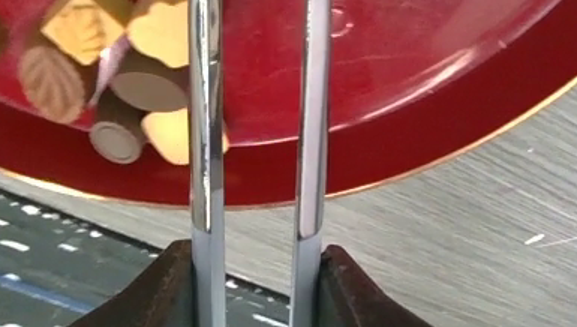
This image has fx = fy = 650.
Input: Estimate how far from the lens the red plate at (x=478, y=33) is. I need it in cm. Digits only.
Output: 21.6
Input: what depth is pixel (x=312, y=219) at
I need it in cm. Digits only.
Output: 12.5
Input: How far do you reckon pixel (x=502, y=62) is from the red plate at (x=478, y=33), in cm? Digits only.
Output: 1.2
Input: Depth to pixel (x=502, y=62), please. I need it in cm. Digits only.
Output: 21.6
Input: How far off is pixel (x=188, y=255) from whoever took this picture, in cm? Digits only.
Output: 12.9
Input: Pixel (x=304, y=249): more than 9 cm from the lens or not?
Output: Yep.
